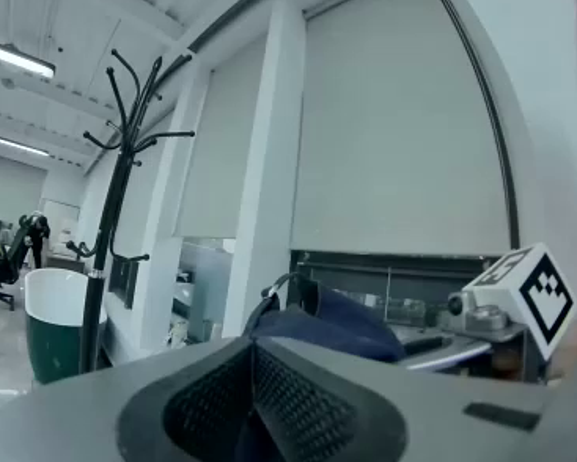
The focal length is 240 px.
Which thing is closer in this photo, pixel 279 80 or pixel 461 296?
pixel 461 296

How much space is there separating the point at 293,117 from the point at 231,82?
0.777 meters

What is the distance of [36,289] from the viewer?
4.271ft

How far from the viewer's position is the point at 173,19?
1414 millimetres

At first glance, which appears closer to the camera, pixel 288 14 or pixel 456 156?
pixel 456 156

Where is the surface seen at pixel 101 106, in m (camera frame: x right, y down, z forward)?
(-2.559, -1.750, 2.422)

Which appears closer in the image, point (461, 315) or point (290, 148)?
point (461, 315)

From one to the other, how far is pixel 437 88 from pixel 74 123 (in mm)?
4732

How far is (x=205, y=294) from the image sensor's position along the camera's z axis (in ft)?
5.559

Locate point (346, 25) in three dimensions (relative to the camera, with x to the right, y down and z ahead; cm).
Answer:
(34.5, -106.8, 100.7)

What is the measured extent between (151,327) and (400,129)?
68.03 inches

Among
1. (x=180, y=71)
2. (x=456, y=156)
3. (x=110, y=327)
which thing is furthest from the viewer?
(x=180, y=71)

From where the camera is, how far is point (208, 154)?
141.8 cm

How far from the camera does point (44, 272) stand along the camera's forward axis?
5.211 ft

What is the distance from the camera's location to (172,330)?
55.72 inches

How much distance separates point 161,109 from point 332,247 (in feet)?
8.176

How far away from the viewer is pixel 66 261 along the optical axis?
7.282 ft

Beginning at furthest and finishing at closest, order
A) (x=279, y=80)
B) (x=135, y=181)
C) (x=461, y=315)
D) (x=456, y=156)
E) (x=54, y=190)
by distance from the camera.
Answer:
(x=54, y=190)
(x=135, y=181)
(x=279, y=80)
(x=456, y=156)
(x=461, y=315)

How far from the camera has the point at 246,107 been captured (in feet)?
4.194

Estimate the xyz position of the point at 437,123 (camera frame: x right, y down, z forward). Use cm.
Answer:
(52.0, -35.6, 71.7)

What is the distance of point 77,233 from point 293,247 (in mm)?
4455

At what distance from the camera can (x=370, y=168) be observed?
0.843 m

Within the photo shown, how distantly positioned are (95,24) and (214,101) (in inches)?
59.65
